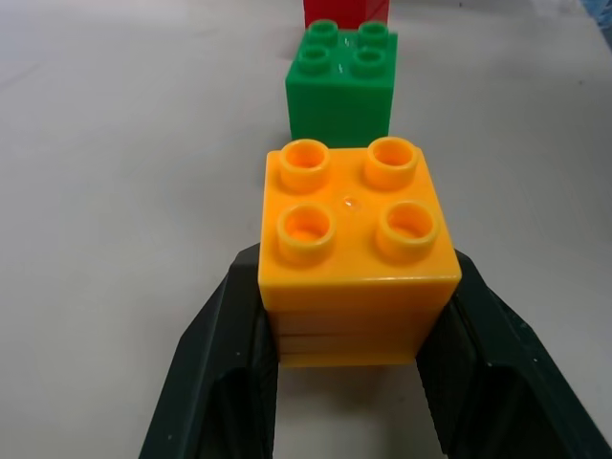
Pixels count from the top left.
Work out which of pixel x=227, y=328 and pixel x=146, y=272 is closer to the camera.
Options: pixel x=146, y=272 | pixel x=227, y=328
Answer: pixel x=227, y=328
Can you see whether pixel x=297, y=96 or pixel x=481, y=330 is farther from the camera?
Options: pixel x=297, y=96 | pixel x=481, y=330
Answer: pixel x=297, y=96
Find the depth of pixel x=239, y=217.
Options: 12.4 cm | 6.1 cm
Answer: 12.4 cm
Give me the range from the camera to pixel x=383, y=201.
Options: 7.3 cm | 4.2 cm
Answer: 7.3 cm
From the camera, how far is pixel x=373, y=391?
Options: 8.3 cm | 5.4 cm
Answer: 8.3 cm
I'd like to know the distance between pixel x=239, y=217 and pixel x=146, y=272.
Options: 2.1 cm | 3.3 cm | 5.1 cm
Answer: 3.3 cm
